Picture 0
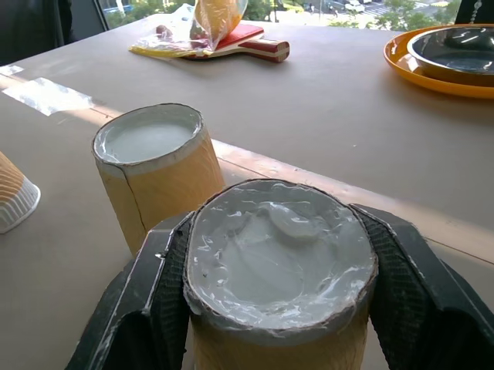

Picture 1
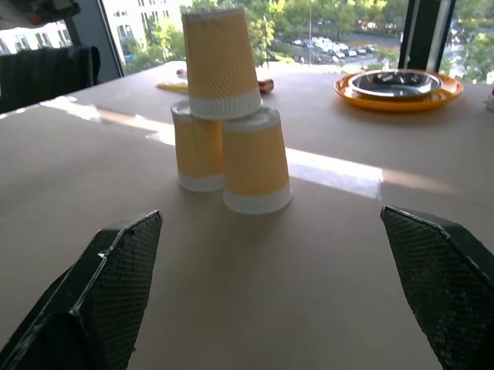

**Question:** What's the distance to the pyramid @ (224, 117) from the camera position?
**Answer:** From the lens, the pyramid @ (224, 117) is about 27.0 cm away.

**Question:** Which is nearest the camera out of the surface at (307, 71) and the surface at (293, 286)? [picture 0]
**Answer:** Measured from the camera, the closer of the surface at (307, 71) and the surface at (293, 286) is the surface at (293, 286).

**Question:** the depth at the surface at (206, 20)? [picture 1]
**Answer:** In camera coordinates, the surface at (206, 20) has a depth of 24.1 cm.

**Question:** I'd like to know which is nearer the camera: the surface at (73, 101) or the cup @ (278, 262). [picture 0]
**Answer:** For the surface at (73, 101) versus the cup @ (278, 262), closer to the camera is the cup @ (278, 262).

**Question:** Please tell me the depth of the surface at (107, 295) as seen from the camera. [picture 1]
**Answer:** The depth at the surface at (107, 295) is 6.5 cm.

